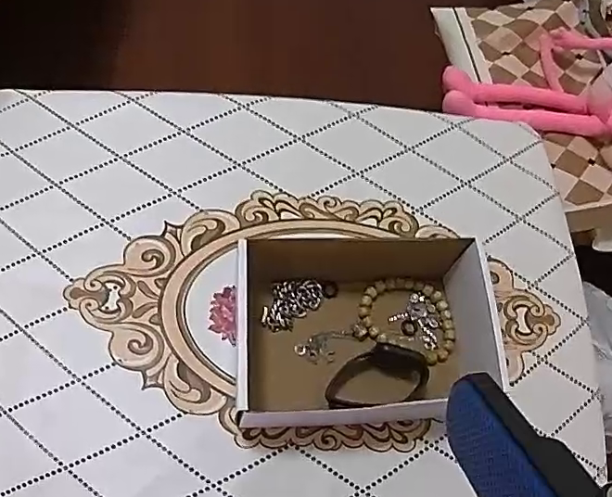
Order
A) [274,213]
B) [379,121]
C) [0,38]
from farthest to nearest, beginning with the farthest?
1. [0,38]
2. [379,121]
3. [274,213]

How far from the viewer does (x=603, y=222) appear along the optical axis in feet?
2.691

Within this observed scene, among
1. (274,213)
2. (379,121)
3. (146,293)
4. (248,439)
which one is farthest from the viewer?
(379,121)

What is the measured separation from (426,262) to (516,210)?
0.467ft

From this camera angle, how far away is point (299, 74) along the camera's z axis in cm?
115.7

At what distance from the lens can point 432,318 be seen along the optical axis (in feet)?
1.485

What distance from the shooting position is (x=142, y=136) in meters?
0.497

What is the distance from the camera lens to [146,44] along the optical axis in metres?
1.137

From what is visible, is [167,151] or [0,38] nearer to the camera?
[167,151]

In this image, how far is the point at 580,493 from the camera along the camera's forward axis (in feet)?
0.257

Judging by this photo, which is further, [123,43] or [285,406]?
[123,43]

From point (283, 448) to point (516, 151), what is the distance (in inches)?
14.55

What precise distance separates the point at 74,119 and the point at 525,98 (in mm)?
721

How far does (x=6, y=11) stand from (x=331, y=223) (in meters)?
1.114

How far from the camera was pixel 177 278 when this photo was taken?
440 mm

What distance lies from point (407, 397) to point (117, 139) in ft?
1.100

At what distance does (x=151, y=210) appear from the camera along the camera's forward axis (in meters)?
0.464

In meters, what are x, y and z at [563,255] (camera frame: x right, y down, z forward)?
(0.246, 0.010, 0.503)

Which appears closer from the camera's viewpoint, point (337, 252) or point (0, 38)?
point (337, 252)

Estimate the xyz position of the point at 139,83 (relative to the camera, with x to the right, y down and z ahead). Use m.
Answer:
(-0.332, -0.334, 1.084)

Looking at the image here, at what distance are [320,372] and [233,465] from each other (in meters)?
0.094

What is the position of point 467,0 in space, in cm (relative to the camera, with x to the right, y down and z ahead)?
(45.5, -64.8, 138.4)

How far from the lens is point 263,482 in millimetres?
379
